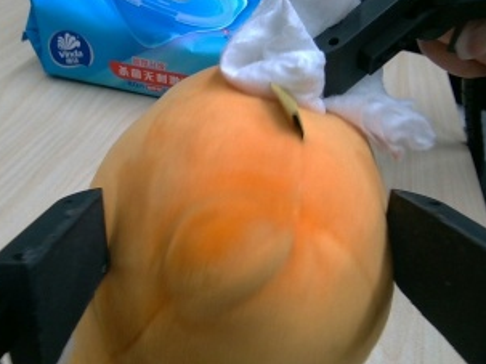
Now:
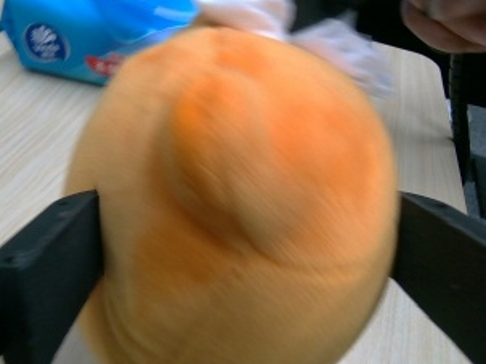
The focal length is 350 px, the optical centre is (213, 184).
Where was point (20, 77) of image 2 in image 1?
[43, 83]
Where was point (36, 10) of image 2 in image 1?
[61, 18]
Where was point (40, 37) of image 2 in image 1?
[65, 44]
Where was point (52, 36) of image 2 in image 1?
[76, 43]
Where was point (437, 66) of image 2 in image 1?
[443, 68]
